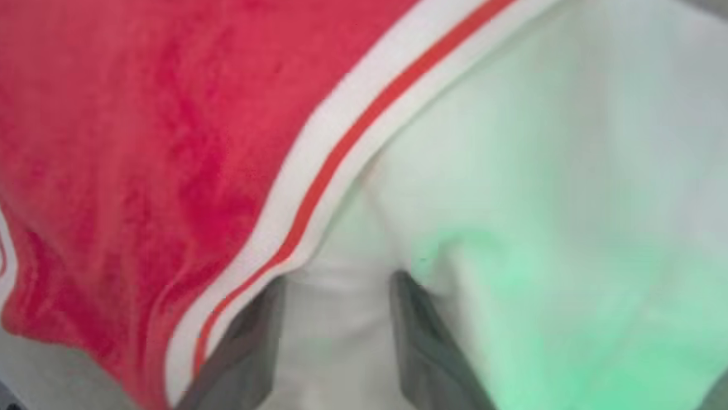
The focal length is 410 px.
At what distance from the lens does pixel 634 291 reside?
0.109m

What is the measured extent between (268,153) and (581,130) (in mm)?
83

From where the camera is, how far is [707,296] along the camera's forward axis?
0.104 metres

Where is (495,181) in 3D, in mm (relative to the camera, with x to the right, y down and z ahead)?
(35, -6, 113)

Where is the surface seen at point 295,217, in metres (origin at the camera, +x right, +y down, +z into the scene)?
(-0.019, 0.003, 0.115)

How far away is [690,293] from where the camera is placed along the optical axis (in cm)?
10.5

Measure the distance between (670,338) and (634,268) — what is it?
0.77 inches

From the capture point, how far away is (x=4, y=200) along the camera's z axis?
0.149 metres

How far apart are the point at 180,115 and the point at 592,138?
11.4cm

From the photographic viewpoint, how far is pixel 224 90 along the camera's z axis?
11.9 cm

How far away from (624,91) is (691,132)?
1.9 centimetres

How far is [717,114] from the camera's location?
0.344 feet

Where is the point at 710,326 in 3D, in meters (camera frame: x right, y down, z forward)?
(0.086, 0.030, 0.103)

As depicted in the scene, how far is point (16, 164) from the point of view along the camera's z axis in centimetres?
14.6

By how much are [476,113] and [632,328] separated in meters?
0.069

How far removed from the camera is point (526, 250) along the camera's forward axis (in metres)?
0.112

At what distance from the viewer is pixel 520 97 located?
0.361 ft
